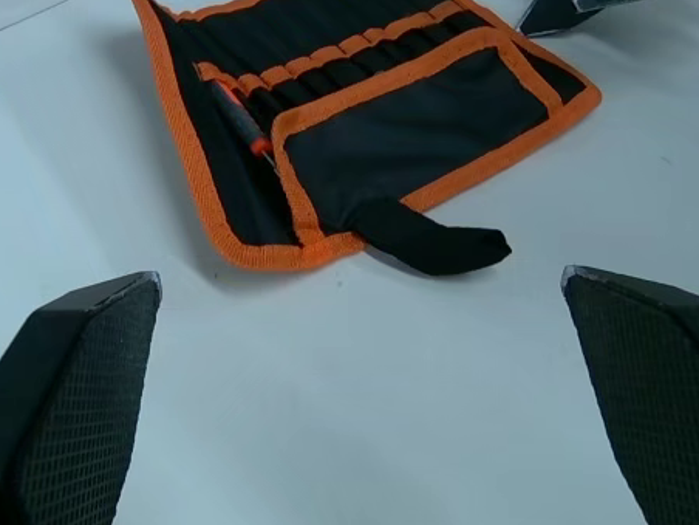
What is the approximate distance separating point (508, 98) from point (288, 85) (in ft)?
0.33

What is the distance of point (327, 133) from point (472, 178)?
6.3 cm

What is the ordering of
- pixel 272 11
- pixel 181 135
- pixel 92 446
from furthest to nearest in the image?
pixel 272 11 → pixel 181 135 → pixel 92 446

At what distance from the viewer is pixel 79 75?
268 millimetres

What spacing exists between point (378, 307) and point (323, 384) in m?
0.03

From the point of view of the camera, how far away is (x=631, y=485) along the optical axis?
0.285 feet

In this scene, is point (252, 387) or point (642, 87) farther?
point (642, 87)

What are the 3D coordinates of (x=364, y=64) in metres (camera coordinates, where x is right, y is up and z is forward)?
(0.007, 0.093, 0.283)

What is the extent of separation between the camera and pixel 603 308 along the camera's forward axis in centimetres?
9.4

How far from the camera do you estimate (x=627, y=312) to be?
0.09 m

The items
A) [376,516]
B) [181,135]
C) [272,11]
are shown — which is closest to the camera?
[376,516]

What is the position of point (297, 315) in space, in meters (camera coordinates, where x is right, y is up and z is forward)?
(-0.018, -0.017, 0.205)

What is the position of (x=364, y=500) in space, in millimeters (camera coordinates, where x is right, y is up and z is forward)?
(4, -66, 173)

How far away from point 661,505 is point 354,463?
109 mm

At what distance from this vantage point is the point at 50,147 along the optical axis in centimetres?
23.9

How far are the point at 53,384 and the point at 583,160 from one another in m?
0.24

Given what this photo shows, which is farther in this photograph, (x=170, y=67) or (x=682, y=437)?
(x=170, y=67)

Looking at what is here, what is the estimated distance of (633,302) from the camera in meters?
0.09

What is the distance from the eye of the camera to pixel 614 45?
31.2 cm

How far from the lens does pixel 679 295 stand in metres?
0.08

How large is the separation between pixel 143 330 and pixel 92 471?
2.6cm

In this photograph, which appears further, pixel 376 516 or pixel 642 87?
pixel 642 87

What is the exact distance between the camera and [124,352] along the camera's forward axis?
3.29 inches
